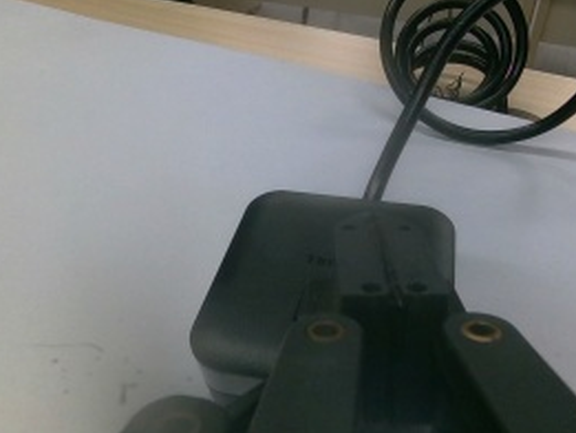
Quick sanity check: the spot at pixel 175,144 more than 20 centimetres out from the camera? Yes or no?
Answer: yes
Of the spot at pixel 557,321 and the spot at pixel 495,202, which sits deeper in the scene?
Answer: the spot at pixel 495,202
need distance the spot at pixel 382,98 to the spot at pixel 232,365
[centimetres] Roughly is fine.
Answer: 22 centimetres
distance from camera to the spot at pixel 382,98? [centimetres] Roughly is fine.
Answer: 28 centimetres
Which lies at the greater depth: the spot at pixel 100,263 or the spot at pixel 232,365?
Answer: the spot at pixel 100,263
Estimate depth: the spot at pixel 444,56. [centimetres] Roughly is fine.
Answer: 19 centimetres
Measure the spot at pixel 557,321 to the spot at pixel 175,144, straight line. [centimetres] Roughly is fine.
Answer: 20 centimetres
